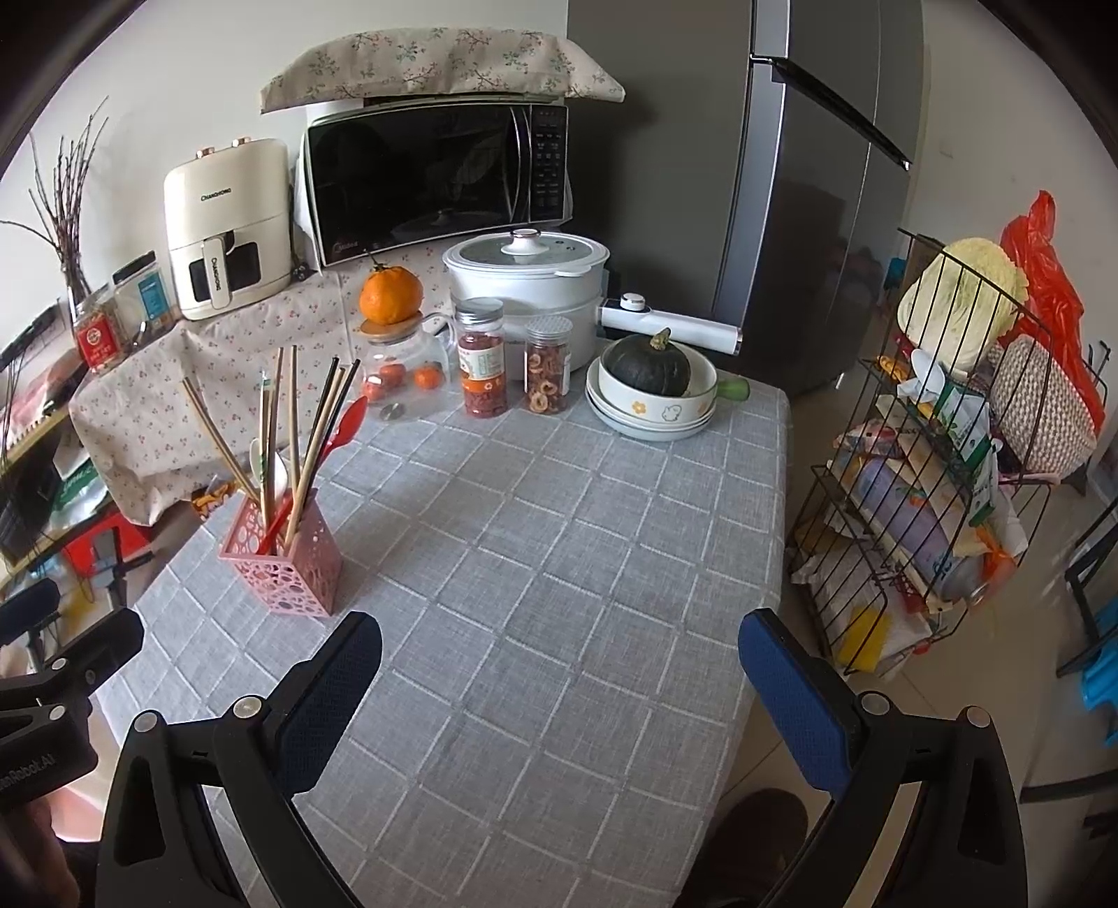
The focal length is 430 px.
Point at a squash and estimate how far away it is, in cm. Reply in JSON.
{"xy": [646, 364], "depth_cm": 46.8}
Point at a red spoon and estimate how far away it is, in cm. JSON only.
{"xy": [351, 420], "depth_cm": 31.2}
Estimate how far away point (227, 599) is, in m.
0.339
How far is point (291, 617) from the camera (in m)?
0.337
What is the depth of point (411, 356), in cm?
50.9
